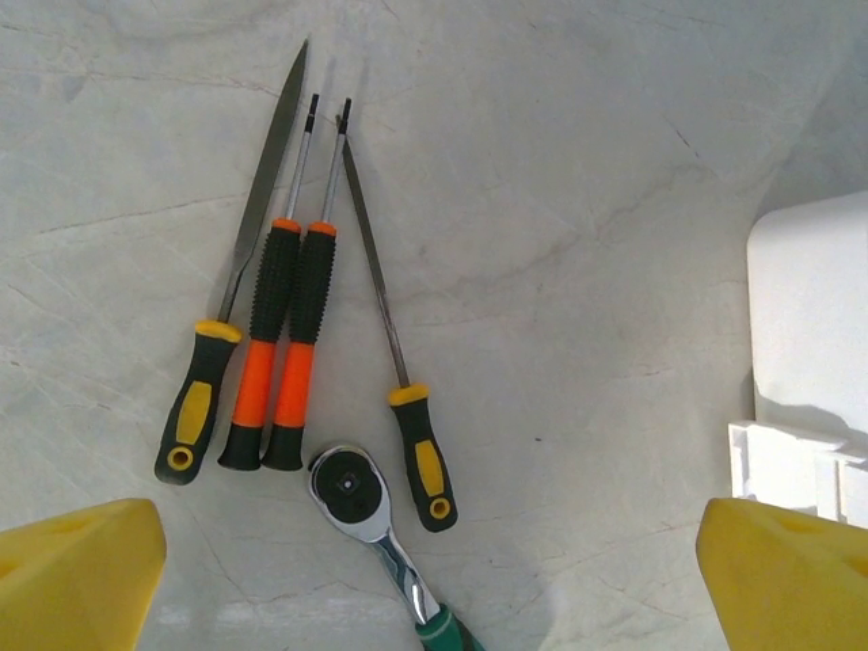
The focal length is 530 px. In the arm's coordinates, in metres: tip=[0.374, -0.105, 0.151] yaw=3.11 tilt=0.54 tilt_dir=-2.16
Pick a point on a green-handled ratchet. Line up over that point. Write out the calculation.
Green-handled ratchet: pixel (357, 490)
Going straight down, the gripper lands at: (332, 413)
Gap right in the image ≈ 0.008 m
Gap up in the image ≈ -0.028 m
Image right, in the arm's axes = (cos(yaw), sin(yaw)) = (cos(3.11), sin(3.11)) = (-1.000, 0.032)
Image up, in the arm's axes = (-sin(yaw), cos(yaw)) = (-0.032, -1.000)
Move = gap right * image right + gap up * image up = 0.008 * (-1.000, 0.032) + (-0.028) * (-0.032, -1.000) = (-0.007, 0.028) m
Goal = tip + move = (0.374, -0.105) + (-0.007, 0.028) = (0.367, -0.077) m
Distance to move = sqrt((-0.007)^2 + 0.028^2) = 0.029 m
Lined up before moving (within 0.02 m)? 0.029 >= 0.02, so no
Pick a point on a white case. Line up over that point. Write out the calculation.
White case: pixel (809, 341)
Going straight down, the gripper lands at: (332, 413)
Gap right in the image ≈ 0.206 m
Gap up in the image ≈ 0.027 m
Image right, in the arm's axes = (cos(yaw), sin(yaw)) = (cos(3.11), sin(3.11)) = (-1.000, 0.032)
Image up, in the arm's axes = (-sin(yaw), cos(yaw)) = (-0.032, -1.000)
Move = gap right * image right + gap up * image up = 0.206 * (-1.000, 0.032) + 0.027 * (-0.032, -1.000) = (-0.207, -0.020) m
Goal = tip + move = (0.374, -0.105) + (-0.207, -0.020) = (0.167, -0.125) m
Distance to move = sqrt((-0.207)^2 + (-0.020)^2) = 0.208 m
Lined up before moving (within 0.02 m)? 0.208 >= 0.02, so no
